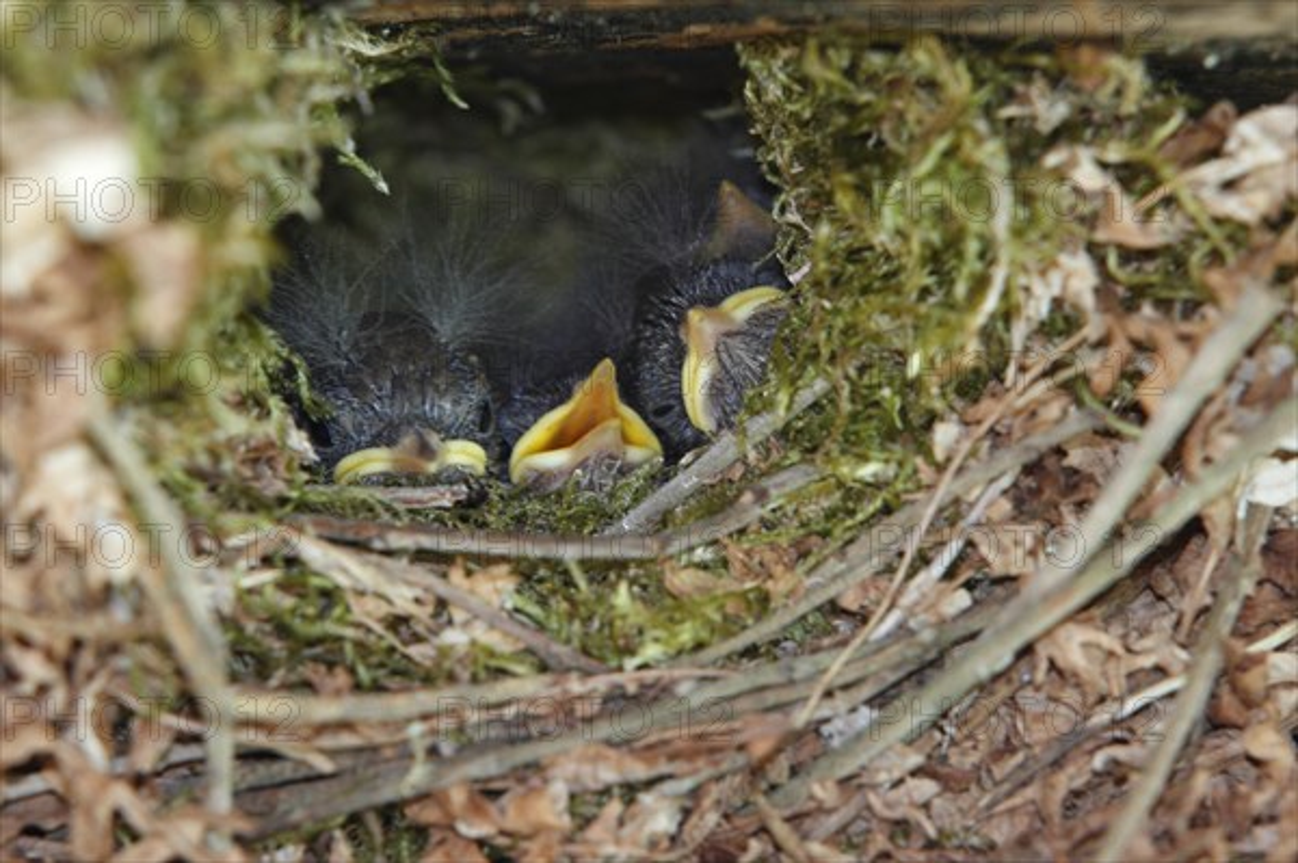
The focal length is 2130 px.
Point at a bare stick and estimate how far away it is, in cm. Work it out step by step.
Pixel: (565, 543)
Opposite edges: (293, 522), (816, 474)
Size in the image = √((816 - 293)² + (522 - 474)²) = 525 px
True size ≈ 4.4 cm
Depth = focal length · true size / size in the image = 2130 · 4.4 / 525 = 17.9 cm
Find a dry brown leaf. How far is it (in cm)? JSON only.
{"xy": [457, 812], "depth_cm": 16.1}
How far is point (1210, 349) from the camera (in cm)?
15.4
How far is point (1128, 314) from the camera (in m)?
0.164
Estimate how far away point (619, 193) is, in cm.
24.0
